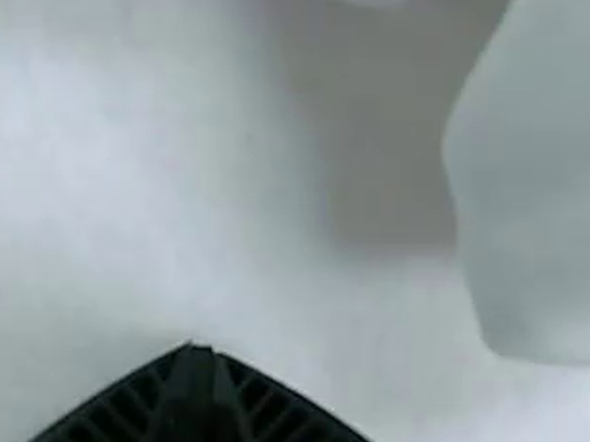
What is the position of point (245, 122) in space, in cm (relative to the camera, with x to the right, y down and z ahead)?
(-0.7, -1.4, 12.2)

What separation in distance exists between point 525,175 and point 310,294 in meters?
0.042

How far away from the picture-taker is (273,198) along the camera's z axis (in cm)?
12.2

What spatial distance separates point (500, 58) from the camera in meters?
0.085

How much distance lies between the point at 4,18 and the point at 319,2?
0.044 metres

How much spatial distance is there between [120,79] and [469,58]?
0.049m

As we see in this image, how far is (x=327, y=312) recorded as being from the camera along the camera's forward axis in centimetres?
12.3

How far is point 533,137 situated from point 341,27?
4.4 cm

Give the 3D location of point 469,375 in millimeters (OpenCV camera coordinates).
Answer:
(25, 22, 123)

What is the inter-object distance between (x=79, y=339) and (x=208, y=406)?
2.2cm

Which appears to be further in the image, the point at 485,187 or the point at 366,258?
the point at 366,258

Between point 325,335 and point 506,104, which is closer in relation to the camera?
point 506,104

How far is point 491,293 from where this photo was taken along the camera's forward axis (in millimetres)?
100

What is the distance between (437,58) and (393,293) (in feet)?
0.109

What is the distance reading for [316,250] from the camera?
0.123 m

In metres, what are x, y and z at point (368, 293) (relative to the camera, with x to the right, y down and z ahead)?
(0.010, 0.010, 0.123)

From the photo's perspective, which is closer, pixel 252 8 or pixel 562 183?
pixel 562 183

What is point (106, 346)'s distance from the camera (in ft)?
0.400

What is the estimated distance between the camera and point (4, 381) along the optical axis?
12.2 cm

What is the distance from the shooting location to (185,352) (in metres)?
0.119

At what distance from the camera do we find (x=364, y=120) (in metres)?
0.123
